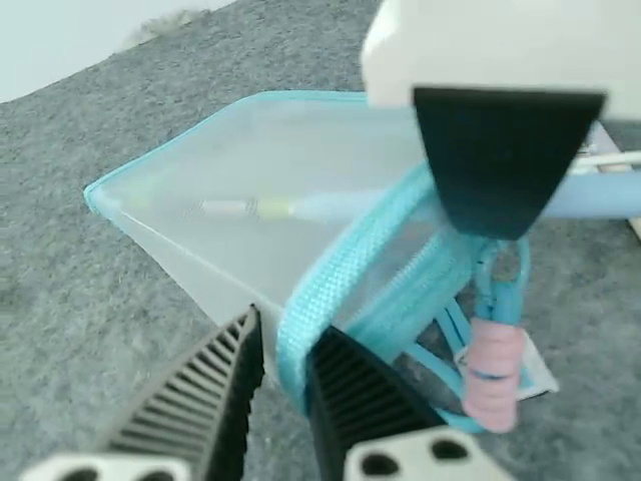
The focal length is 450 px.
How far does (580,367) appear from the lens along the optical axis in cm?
17.1

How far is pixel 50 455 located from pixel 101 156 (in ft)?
0.635

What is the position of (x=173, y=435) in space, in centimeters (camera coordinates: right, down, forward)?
(-2.5, 3.4, 8.0)

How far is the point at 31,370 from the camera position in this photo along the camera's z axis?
0.219m

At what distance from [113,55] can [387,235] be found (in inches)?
14.96

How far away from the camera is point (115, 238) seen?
26.1cm

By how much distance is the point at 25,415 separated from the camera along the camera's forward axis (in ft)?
0.671

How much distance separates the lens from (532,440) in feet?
0.524

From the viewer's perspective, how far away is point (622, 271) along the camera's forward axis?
0.189m

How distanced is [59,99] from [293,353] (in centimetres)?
36.3

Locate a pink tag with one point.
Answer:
[491,366]

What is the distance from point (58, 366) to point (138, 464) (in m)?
0.177

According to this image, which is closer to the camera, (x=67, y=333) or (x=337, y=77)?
(x=67, y=333)

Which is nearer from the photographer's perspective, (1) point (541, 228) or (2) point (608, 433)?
(2) point (608, 433)

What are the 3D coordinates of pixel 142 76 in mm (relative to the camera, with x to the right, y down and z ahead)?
(-140, -131, 362)

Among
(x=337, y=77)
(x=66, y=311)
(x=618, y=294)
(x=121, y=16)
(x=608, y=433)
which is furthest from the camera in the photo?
(x=121, y=16)

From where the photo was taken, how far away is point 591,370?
16.9cm

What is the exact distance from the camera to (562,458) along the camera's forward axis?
0.154m
